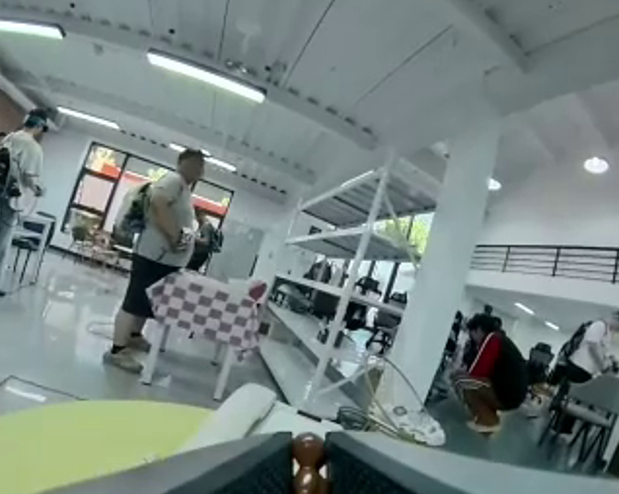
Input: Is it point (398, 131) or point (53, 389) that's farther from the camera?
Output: point (398, 131)
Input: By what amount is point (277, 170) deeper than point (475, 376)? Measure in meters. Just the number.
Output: 2.40
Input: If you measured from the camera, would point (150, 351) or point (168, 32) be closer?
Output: point (150, 351)
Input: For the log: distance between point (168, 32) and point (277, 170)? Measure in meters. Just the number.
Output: 2.45
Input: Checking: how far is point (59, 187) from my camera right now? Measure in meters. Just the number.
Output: 3.98
